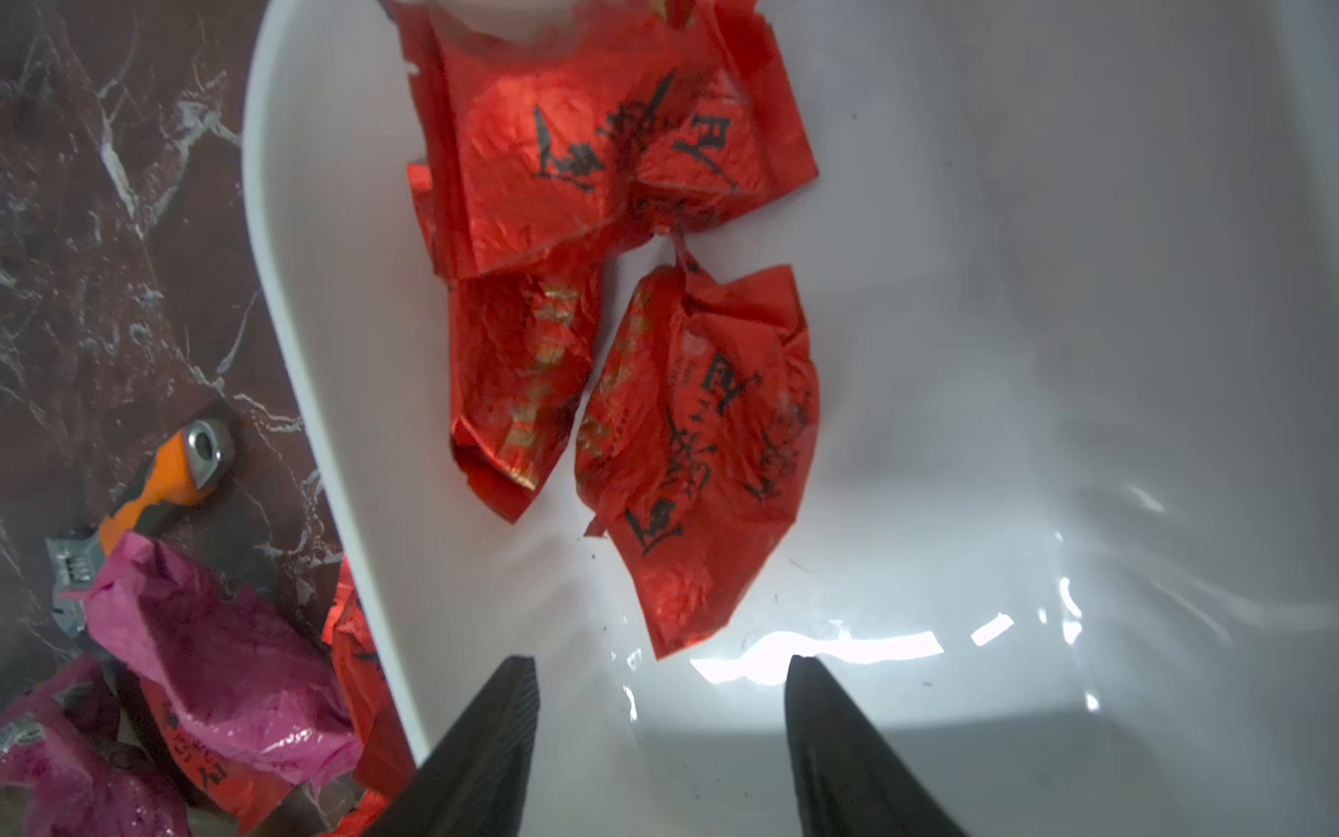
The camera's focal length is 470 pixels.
Query: Jaw opening for the red tea bag @ (x=699, y=425)?
A) 122 millimeters
B) 29 millimeters
C) 14 millimeters
D) 60 millimeters
Result: D
Query: which is nearer, the magenta bag @ (x=253, y=690) or the red tea bag @ (x=699, y=425)
A) the magenta bag
B) the red tea bag
Result: B
Query: What's the physical length of the magenta bag @ (x=253, y=690)?
A) 56 millimeters
B) 120 millimeters
Result: B
